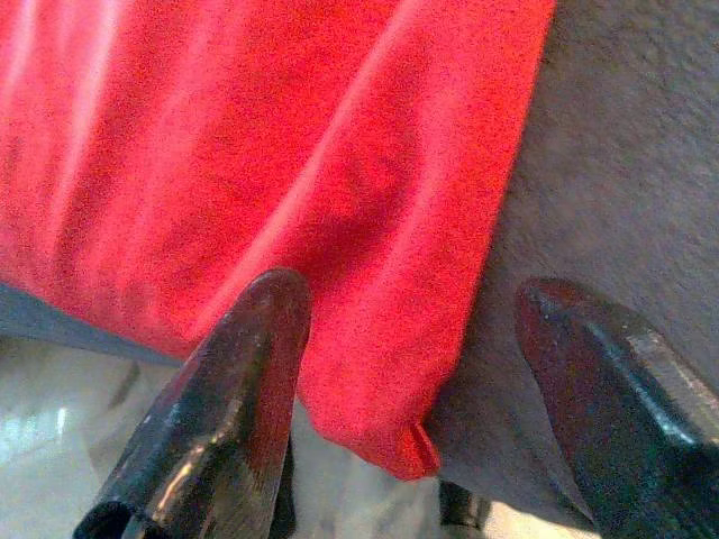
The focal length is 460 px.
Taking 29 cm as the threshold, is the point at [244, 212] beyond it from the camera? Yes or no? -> no
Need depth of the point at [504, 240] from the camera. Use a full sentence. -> From the viewpoint of this photo, the point at [504, 240] is 11.3 cm away.
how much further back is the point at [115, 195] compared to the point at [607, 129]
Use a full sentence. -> The point at [115, 195] is more remote from the camera than the point at [607, 129] by 7.4 cm.
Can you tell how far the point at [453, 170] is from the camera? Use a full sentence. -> The point at [453, 170] appears at a camera distance of 10.8 cm.
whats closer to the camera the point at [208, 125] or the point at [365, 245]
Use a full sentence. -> Between the point at [208, 125] and the point at [365, 245], the one that comes first in depth is the point at [365, 245].
